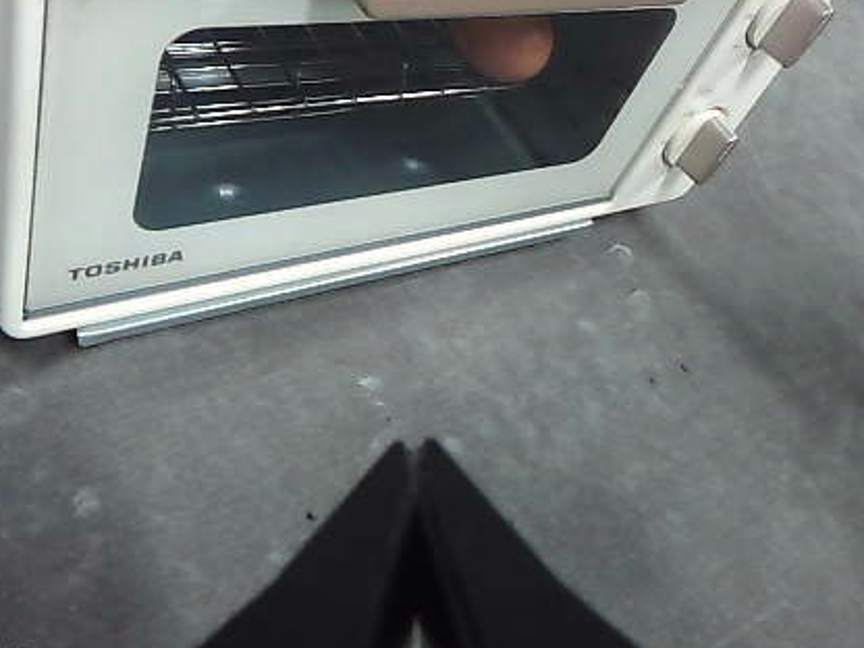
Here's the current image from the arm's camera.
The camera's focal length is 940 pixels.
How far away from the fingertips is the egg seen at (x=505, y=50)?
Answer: 10.4 inches from the fingertips.
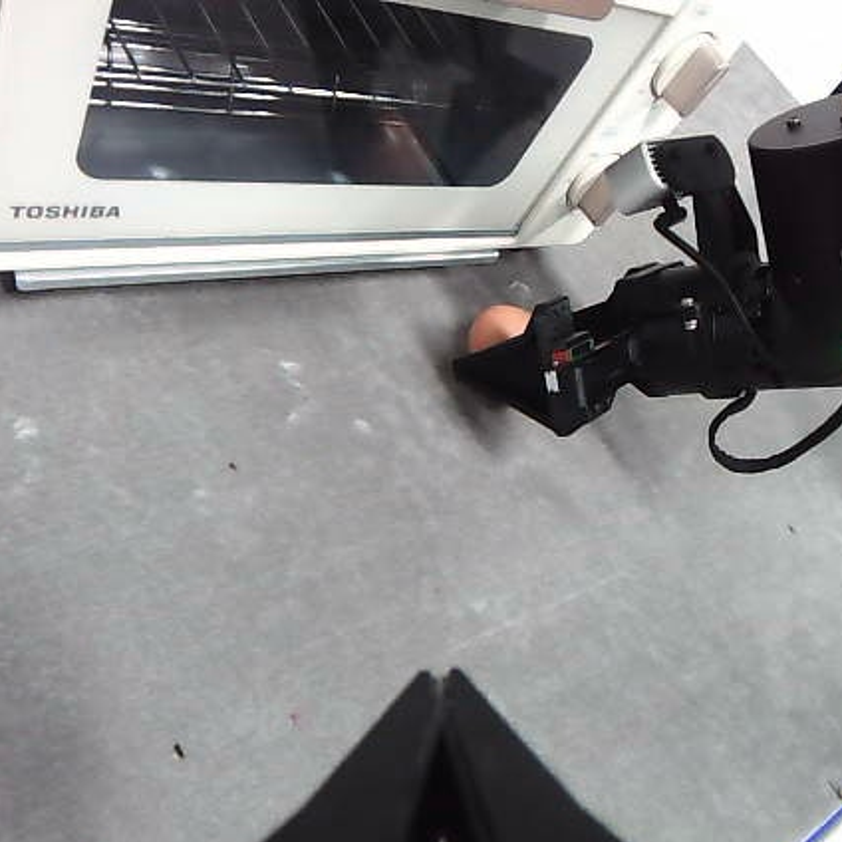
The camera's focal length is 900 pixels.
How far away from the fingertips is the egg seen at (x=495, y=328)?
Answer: 14.7 inches from the fingertips.
